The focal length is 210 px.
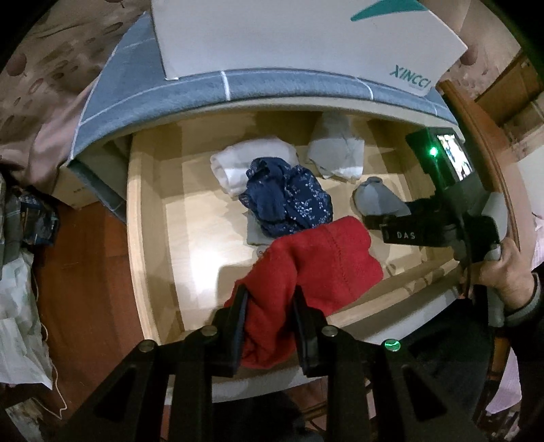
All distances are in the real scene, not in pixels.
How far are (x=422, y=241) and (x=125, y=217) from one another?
0.346 meters

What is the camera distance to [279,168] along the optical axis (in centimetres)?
18.8

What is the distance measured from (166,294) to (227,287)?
7.0cm

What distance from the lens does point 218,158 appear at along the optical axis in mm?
205

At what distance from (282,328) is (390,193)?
22.1 cm

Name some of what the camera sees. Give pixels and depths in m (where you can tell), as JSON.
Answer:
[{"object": "drawer", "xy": [150, 218], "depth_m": 0.182}, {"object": "navy floral underwear", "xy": [289, 197], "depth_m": 0.187}, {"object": "folded pale-grey garment", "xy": [337, 153], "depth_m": 0.255}, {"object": "white box", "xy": [289, 37]}, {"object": "red underwear", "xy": [320, 262], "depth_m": 0.120}]

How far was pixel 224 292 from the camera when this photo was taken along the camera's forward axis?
0.224 metres

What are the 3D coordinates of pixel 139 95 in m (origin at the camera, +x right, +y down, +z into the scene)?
(-0.095, -0.101, 0.105)

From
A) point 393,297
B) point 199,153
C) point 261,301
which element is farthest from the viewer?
point 199,153

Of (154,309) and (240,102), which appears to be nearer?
(240,102)

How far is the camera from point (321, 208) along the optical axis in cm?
19.0

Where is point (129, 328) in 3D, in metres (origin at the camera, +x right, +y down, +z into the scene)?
(-0.391, 0.264, 0.447)

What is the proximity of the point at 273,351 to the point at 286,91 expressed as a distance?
17.0 centimetres

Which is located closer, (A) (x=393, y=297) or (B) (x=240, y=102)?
(B) (x=240, y=102)

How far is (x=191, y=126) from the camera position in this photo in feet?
0.847

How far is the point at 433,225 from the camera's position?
0.450ft

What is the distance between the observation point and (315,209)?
18.8 centimetres

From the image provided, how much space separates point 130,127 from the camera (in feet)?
0.340
